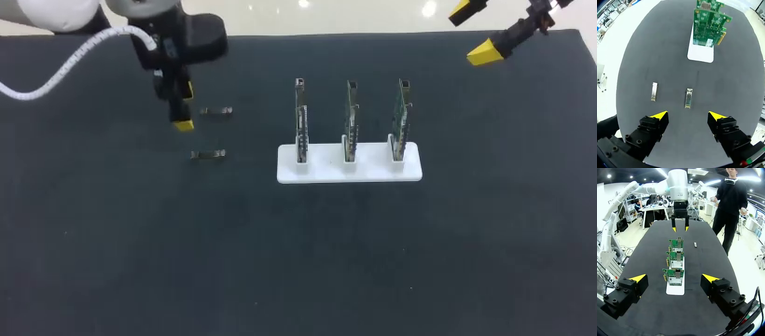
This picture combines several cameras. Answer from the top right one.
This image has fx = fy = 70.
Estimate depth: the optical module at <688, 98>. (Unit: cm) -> The depth is 20.7 cm.
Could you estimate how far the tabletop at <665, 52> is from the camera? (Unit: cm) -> Looks like 23.0 cm.
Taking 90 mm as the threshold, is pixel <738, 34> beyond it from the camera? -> Yes.
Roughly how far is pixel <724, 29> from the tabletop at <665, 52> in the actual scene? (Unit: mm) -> Around 190 mm.
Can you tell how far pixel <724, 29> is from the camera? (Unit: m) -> Roughly 0.096 m from the viewpoint.
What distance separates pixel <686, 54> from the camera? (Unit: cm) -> I'd estimate 21.9 cm.
